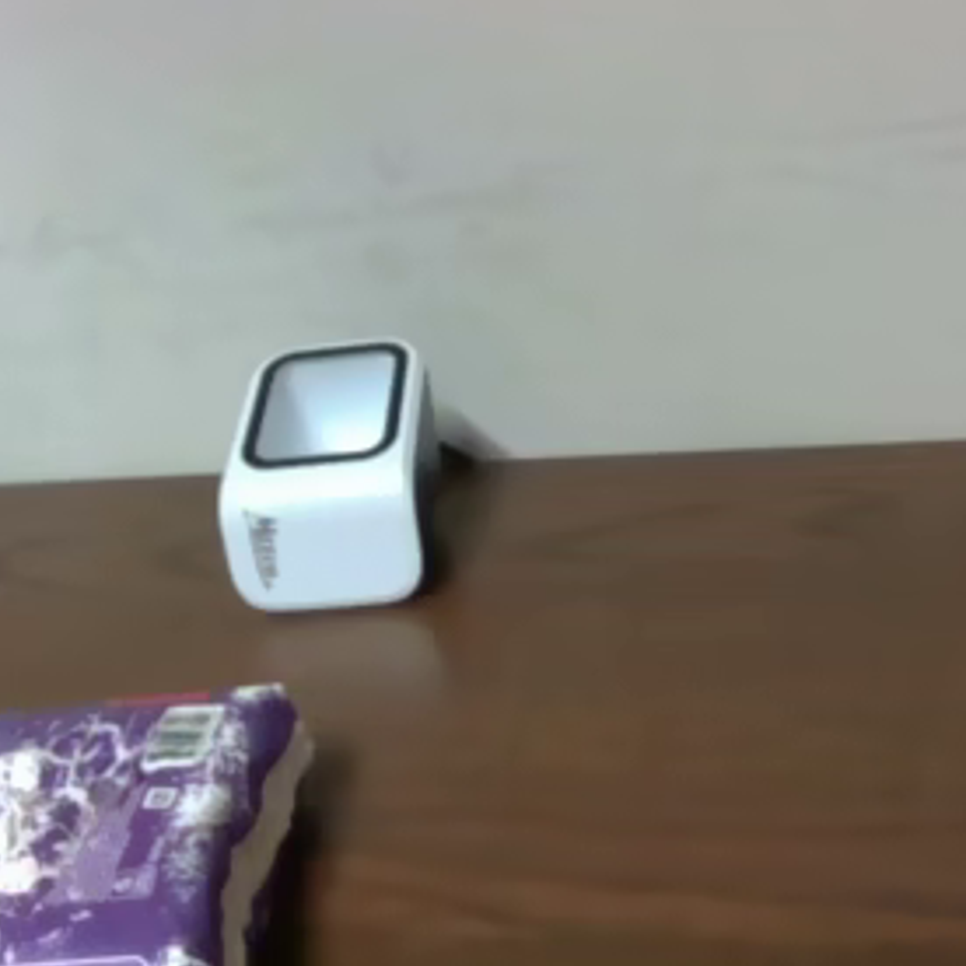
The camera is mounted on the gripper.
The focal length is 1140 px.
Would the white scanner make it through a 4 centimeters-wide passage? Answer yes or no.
no
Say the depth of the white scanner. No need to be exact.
Somewhere near 49 centimeters.
